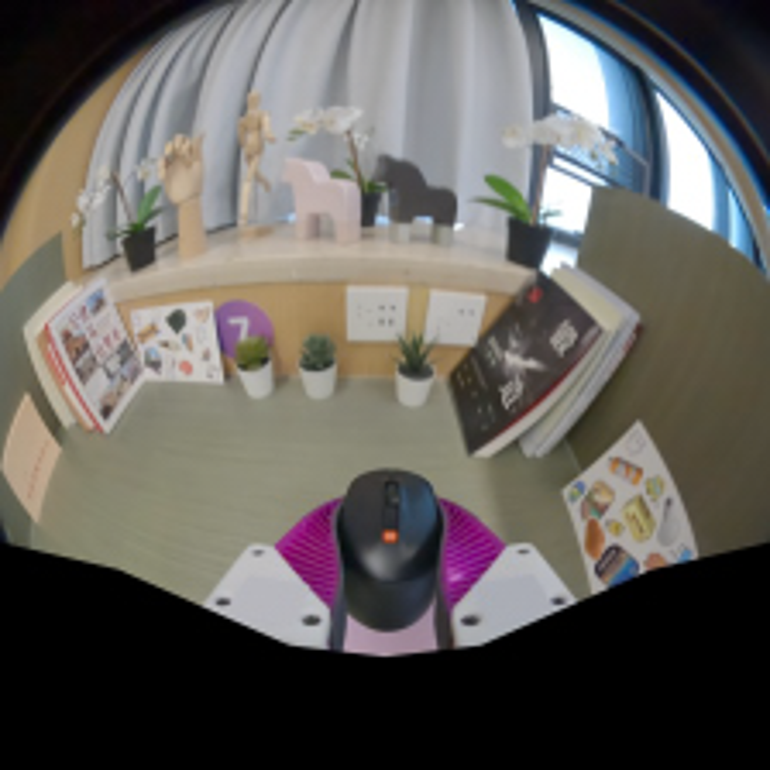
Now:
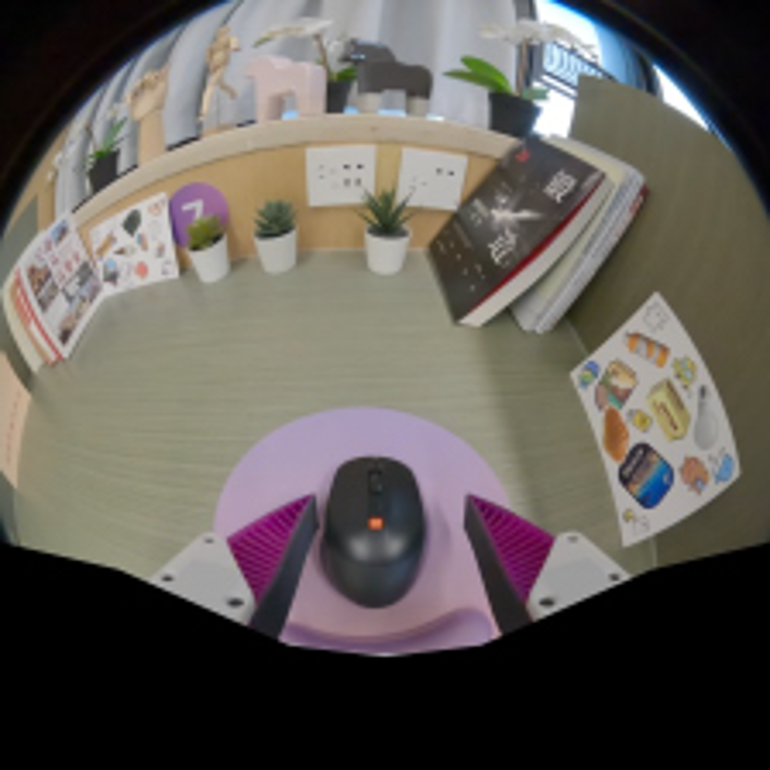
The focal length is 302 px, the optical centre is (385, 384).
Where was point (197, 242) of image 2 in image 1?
[245, 362]
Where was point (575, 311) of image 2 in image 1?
[571, 435]
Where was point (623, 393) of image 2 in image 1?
[603, 506]
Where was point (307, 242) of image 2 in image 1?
[344, 370]
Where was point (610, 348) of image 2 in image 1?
[595, 471]
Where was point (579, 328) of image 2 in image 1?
[574, 446]
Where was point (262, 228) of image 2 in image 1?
[307, 360]
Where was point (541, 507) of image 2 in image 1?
hidden
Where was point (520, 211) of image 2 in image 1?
[528, 359]
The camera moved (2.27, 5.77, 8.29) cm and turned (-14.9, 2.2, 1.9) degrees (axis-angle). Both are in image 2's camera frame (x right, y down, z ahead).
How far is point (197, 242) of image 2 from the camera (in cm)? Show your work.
Same point in image 1: (245, 362)
Lens distortion: too large to triangulate
Depth by eye ≈ 31.9 cm
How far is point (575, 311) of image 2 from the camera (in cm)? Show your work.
Same point in image 1: (571, 435)
Lens distortion: too large to triangulate
Depth by eye ≈ 34.8 cm
